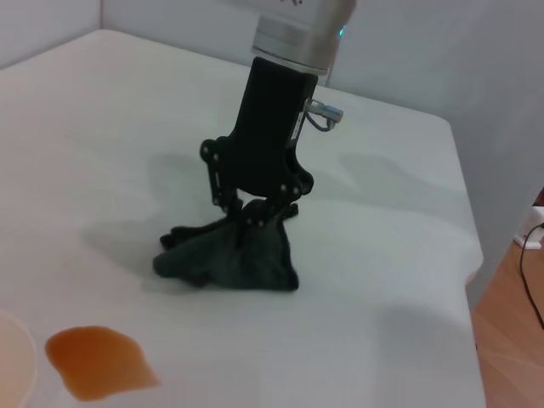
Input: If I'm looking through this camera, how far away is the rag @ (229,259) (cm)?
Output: The camera is 40.9 centimeters from the rag @ (229,259).
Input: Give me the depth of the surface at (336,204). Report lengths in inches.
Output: Its depth is about 21.3 inches.
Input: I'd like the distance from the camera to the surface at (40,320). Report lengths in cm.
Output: Its depth is about 34.0 centimeters.
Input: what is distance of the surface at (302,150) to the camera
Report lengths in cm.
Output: I'd say 63.5 centimeters.
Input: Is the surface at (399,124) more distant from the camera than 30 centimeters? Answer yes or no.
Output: Yes
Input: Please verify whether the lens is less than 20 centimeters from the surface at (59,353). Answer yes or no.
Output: No
